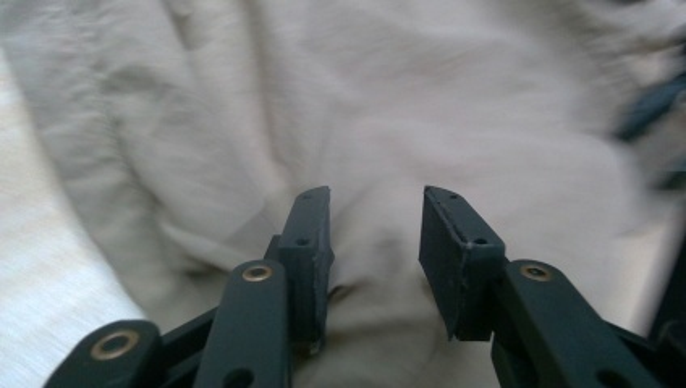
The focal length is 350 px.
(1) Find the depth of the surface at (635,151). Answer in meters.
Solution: 0.201 m
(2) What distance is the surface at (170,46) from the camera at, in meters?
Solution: 0.144 m
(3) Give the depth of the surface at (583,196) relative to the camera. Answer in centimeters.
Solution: 17.5 cm
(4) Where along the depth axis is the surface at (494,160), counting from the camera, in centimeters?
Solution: 17.3 cm
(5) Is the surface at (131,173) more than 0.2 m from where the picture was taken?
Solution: no
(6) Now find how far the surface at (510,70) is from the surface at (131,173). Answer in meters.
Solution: 0.200 m
